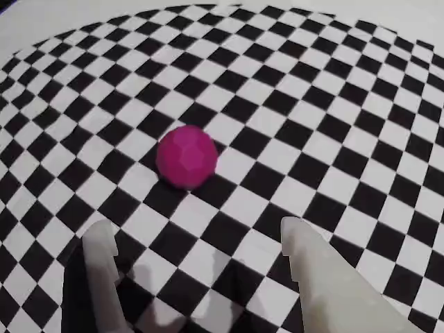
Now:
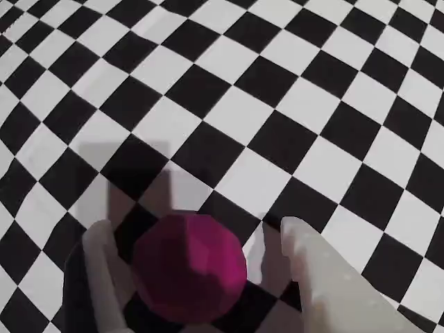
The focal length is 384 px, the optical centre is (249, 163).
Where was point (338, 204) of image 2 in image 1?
[272, 137]
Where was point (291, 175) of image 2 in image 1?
[244, 125]
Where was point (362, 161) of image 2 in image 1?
[287, 117]
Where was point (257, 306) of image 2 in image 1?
[226, 188]
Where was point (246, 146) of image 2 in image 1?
[219, 112]
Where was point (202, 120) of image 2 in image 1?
[194, 101]
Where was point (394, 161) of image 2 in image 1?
[307, 117]
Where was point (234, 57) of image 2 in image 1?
[212, 71]
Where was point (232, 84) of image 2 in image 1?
[211, 84]
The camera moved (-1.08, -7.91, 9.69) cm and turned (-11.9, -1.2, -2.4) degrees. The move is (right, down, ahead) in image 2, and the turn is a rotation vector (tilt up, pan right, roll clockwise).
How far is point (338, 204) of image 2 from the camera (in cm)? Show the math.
Match in image 1: (272, 137)
Lens distortion: small
With the camera's turn undone = (272, 137) rotated by (11.9, 1.2, 2.4) degrees = (284, 56)
Disparity in y = 56 - 204 = -148 px
Pixels from centre = 56 - 163 = -107 px
Depth = (focal length * move down - pixels from centre * move ahead) / disparity = (384 * (-7.91) - (-107) * 9.69) / (-148) = (-3037.44 - (-1036.83)) / (-148) = -2000.61 / (-148) = 13.5 cm
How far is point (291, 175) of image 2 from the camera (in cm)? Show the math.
Match in image 1: (244, 125)
Lens distortion: small
With the camera's turn undone = (244, 125) rotated by (11.9, 1.2, 2.4) degrees = (255, 42)
Disparity in y = 42 - 175 = -133 px
Pixels from centre = 42 - 163 = -121 px
Depth = (focal length * move down - pixels from centre * move ahead) / disparity = (384 * (-7.91) - (-121) * 9.69) / (-133) = (-3037.44 - (-1172.49)) / (-133) = -1864.95 / (-133) = 14.0 cm
